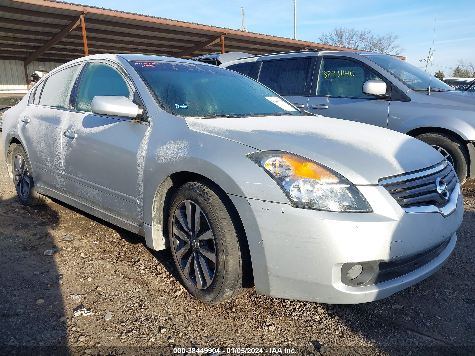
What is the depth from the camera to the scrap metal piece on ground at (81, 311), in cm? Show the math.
Opposite edges: (73, 313), (92, 312)
Actual size parallel to the image plane ≈ 11.6 cm
Apparent size = √((92 - 73)² + (313 - 312)²) = 19 px
Focal length ≈ 370 px
Distance from the camera = focal length × actual size / apparent size = 370 × 11.6 / 19 = 225.9 cm
